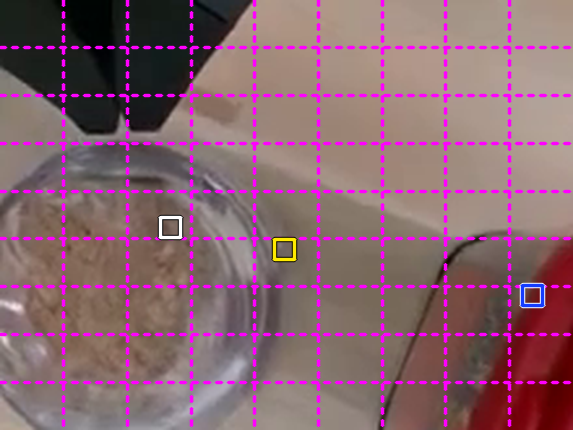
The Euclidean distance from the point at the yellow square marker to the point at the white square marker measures 21 mm.
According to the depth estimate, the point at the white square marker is 150 mm from the camera.
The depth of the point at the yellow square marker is 154 mm.
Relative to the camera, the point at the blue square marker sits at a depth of 75 mm.
